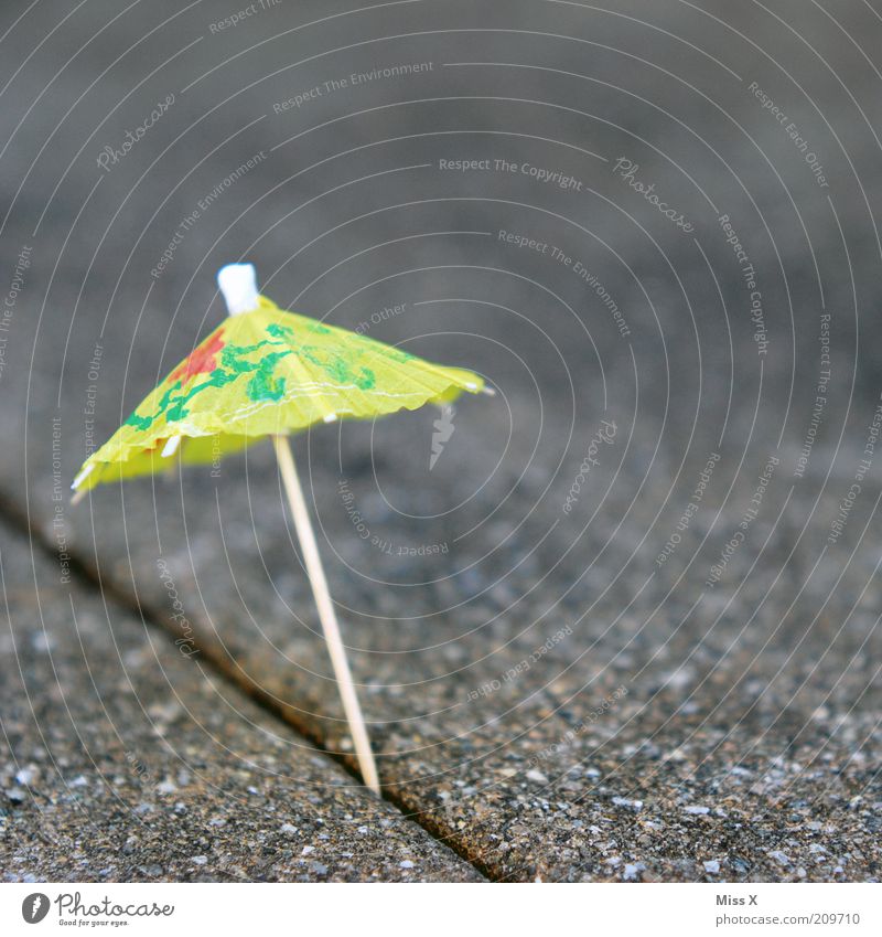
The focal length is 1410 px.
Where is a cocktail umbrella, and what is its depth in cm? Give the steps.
Position in the image: (275, 405)
Endpoints: (226, 268), (376, 789)
Span in the image = √((376 - 226)² + (789 - 268)²) = 542 px
True span ≈ 9.5 cm
Depth = focal length × true span / span in the image = 1410 × 9.5 / 542 = 24.7 cm
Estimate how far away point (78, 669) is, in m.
0.33
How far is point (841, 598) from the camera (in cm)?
35.4
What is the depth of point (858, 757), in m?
0.29
